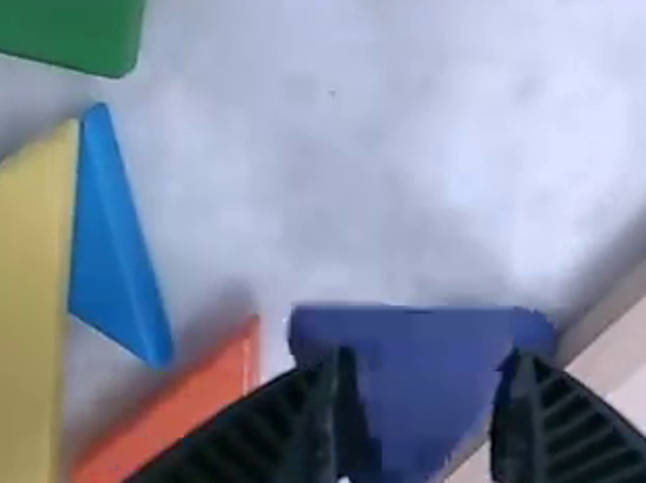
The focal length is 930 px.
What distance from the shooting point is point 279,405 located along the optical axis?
112mm

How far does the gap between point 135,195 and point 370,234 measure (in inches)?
1.55

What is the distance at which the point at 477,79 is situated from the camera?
0.468ft

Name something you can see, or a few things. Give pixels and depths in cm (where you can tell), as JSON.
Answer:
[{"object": "small light-blue triangle", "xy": [116, 248], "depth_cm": 15.2}, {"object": "dark blue triangle", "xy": [413, 339]}]

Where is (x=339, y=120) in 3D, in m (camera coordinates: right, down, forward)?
(0.003, -0.019, 0.148)

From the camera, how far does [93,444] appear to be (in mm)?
177

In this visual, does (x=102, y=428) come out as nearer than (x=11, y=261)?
No

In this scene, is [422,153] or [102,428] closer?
[422,153]

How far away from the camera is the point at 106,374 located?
0.573 ft

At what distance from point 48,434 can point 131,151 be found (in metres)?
0.052

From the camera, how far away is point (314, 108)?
0.147 metres

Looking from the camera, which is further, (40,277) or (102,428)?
(102,428)

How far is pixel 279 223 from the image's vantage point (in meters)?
0.157

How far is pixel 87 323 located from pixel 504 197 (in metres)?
0.073

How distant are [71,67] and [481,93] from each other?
6.2cm

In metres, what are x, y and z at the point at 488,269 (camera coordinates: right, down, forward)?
(0.028, 0.005, 0.156)

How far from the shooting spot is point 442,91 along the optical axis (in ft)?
0.473

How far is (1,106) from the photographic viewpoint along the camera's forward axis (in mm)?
154
